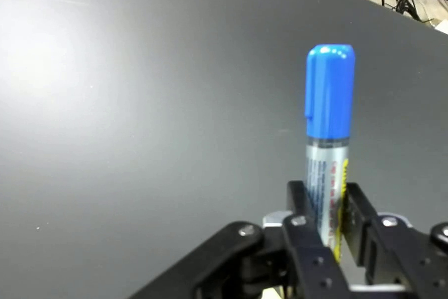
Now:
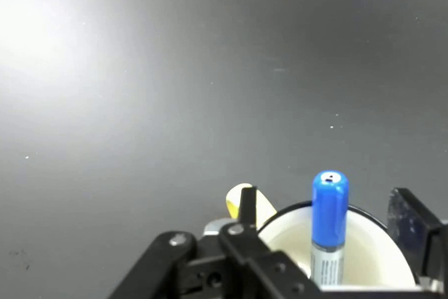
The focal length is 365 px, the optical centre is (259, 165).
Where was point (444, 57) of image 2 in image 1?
[446, 112]
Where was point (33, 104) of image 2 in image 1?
[42, 172]
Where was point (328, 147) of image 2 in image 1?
hidden
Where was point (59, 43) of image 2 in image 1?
[67, 107]
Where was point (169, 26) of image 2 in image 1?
[174, 87]
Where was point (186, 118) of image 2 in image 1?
[192, 183]
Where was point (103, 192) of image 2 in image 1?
[112, 262]
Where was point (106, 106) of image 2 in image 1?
[113, 172]
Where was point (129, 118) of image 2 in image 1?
[136, 185]
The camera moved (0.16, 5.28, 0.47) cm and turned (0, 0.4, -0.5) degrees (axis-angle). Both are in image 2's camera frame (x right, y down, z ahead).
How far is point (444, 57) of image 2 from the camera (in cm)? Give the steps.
In image 1: (446, 112)
Lens distortion: small
With the camera's turn undone = (446, 112) rotated by (0, -0.4, 0.5) degrees = (443, 114)
Shift in y = 114 - 57 = 57 px
Pixels from centre = 114 - 165 = -51 px
Depth = (focal length · move down - pixels from centre · move ahead) / shift = (365 · 5.28 - (-51) · 0.47) / 57 = (1927.2 - (-23.97)) / 57 = 1951.17 / 57 = 34.2 cm
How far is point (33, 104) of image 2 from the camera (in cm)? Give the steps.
In image 1: (42, 172)
Lens distortion: small
With the camera's turn undone = (42, 172) rotated by (0, -0.4, 0.5) degrees = (38, 170)
Shift in y = 170 - 104 = 66 px
Pixels from centre = 170 - 165 = 5 px
Depth = (focal length · move down - pixels from centre · move ahead) / shift = (365 · 5.28 - 5 · 0.47) / 66 = (1927.2 - 2.35) / 66 = 1924.85 / 66 = 29.2 cm
